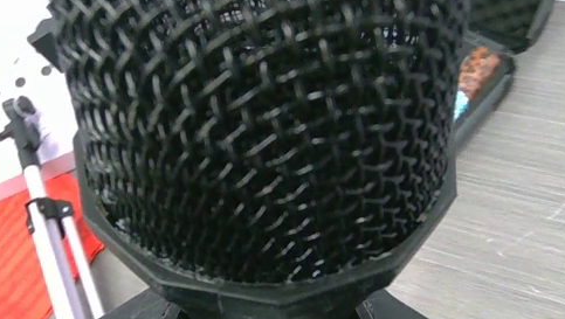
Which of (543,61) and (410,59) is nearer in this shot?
(410,59)

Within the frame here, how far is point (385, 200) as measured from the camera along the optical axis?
7.0cm

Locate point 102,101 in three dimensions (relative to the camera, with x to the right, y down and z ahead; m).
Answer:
(-0.023, -0.007, 0.065)

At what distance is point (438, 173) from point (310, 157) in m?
0.023

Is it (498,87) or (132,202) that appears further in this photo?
(498,87)

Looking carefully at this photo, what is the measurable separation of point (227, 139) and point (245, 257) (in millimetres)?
18

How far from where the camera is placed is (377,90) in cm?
6.2

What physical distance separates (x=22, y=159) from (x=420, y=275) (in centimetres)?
51.3

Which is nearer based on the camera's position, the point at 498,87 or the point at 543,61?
the point at 498,87

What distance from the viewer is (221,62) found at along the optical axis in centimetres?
5.9

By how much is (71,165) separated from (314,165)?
72.8 cm

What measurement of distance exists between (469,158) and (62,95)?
566 millimetres

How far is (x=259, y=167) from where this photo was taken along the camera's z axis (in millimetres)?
63

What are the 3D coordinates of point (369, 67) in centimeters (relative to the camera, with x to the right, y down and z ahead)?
(1.0, -1.1, 6.1)

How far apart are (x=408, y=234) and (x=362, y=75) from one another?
0.089ft

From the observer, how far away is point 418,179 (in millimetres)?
72

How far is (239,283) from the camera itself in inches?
2.90

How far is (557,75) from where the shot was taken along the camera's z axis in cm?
64.0

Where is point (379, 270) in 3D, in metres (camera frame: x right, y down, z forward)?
(0.014, 0.017, 0.074)

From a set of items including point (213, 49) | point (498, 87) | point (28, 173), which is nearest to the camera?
point (213, 49)

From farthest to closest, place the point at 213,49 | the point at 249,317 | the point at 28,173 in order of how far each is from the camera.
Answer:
the point at 28,173 → the point at 249,317 → the point at 213,49

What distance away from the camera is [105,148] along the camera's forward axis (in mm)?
69

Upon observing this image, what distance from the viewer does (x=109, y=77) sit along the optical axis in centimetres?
6.3
